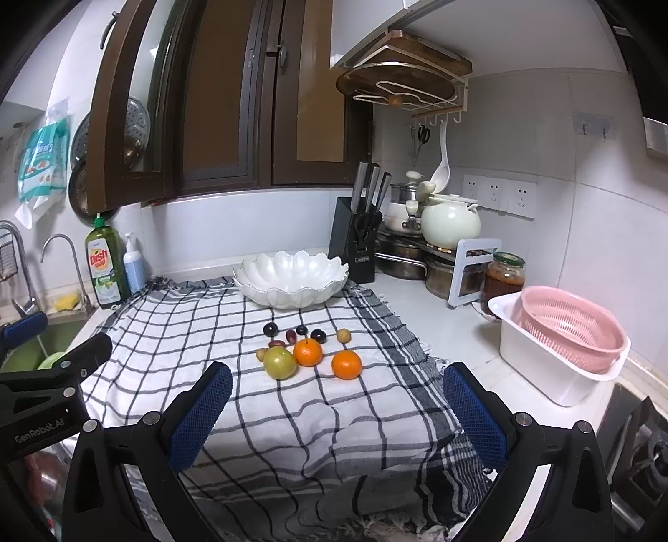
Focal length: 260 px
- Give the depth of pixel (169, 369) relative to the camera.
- Around 13.7 inches.
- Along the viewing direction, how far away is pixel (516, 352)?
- Around 13.6 inches.
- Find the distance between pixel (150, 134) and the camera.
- Around 18.2 inches.
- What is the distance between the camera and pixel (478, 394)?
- Around 3.1 inches.
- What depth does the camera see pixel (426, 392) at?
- Around 13.1 inches.
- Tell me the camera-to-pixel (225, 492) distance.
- Around 7.4 inches.
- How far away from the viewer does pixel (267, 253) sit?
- Around 30.4 inches.
